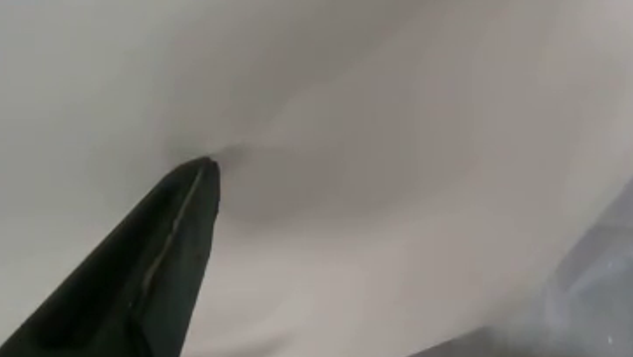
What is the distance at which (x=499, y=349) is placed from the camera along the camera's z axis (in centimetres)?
66.3

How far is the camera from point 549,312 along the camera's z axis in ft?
2.06

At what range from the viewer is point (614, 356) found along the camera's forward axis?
584 millimetres

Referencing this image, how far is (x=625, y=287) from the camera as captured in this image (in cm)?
58.1

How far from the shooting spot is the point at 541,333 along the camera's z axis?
63.4cm

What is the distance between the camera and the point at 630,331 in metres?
0.58

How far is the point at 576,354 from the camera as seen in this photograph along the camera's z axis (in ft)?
2.00

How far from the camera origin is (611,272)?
591 millimetres
